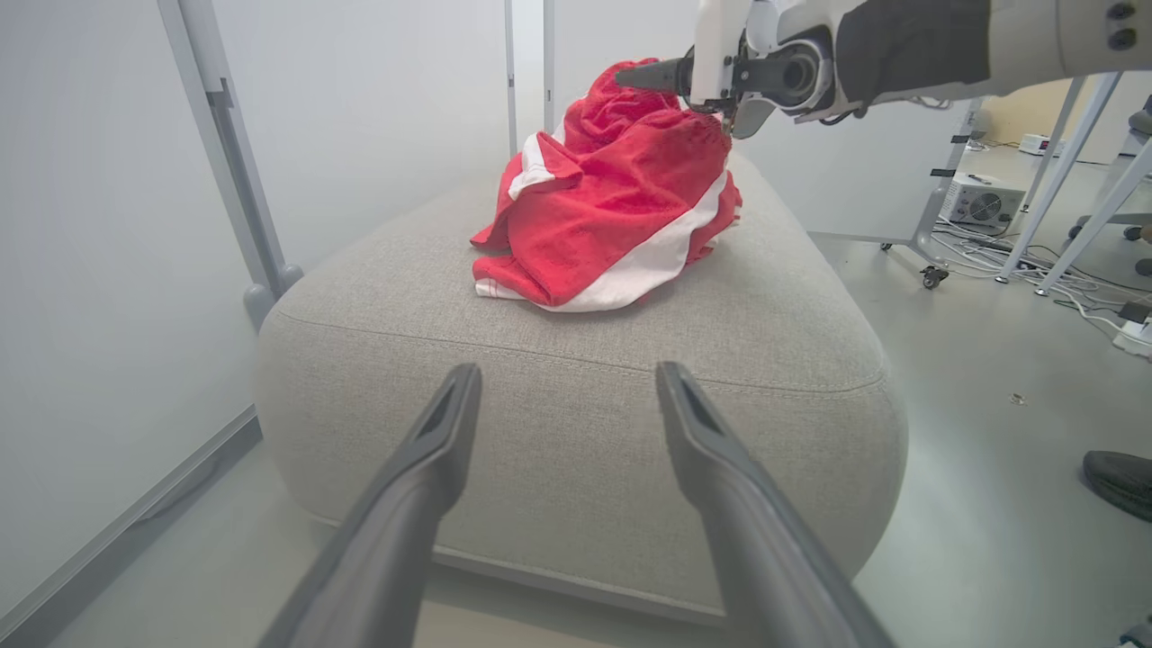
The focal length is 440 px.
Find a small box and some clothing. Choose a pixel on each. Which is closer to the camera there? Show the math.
Small box: pixel (980, 199), depth: about 185.9 cm
Clothing: pixel (611, 207), depth: about 33.3 cm
Depths: 33.3 < 185.9
Answer: clothing
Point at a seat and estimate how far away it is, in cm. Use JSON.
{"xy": [792, 324], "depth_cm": 33.0}
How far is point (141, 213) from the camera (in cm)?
47.1
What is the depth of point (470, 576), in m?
0.520
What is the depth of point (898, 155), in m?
1.269
